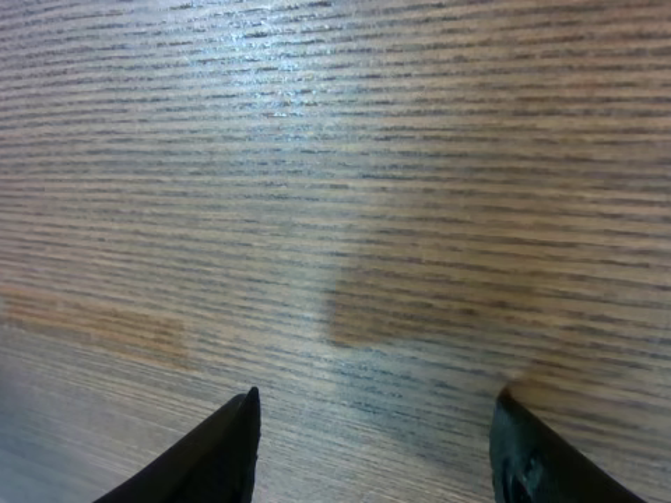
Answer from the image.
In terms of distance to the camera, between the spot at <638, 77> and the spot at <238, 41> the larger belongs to the spot at <238, 41>.
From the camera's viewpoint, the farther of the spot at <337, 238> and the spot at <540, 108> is the spot at <337, 238>.
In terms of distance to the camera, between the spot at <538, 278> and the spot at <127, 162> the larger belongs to the spot at <127, 162>.
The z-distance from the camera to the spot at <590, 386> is 83 millimetres.
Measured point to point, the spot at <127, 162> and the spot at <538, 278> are 97 millimetres apart.
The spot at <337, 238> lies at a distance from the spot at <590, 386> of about 58 millimetres.
